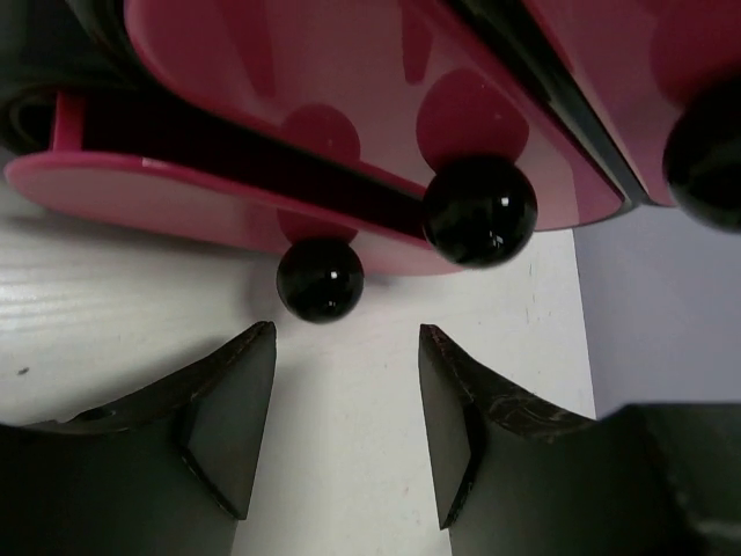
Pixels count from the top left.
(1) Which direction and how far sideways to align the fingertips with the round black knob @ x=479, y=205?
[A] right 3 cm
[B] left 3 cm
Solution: [A]
